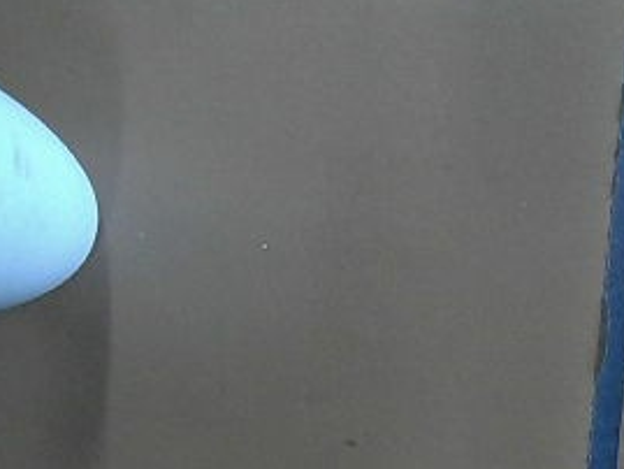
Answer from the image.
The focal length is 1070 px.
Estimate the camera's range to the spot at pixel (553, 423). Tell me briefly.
From the lens, the spot at pixel (553, 423) is about 354 mm away.
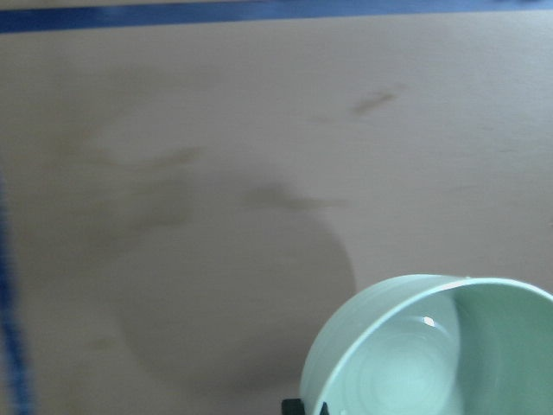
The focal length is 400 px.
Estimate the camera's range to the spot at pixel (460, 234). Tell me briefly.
From the lens, the spot at pixel (460, 234) is about 258 mm away.
